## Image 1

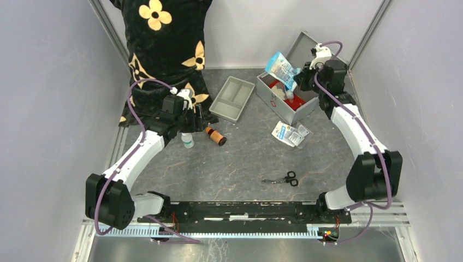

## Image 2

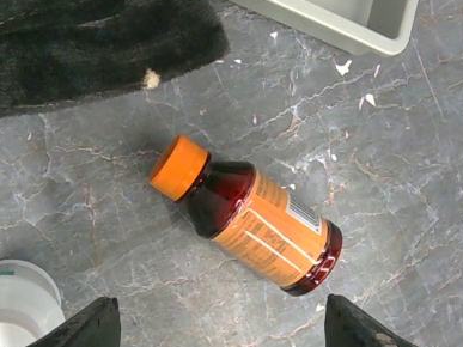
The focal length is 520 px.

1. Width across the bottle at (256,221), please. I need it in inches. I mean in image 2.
1.6
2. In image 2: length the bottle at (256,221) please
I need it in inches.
4.0
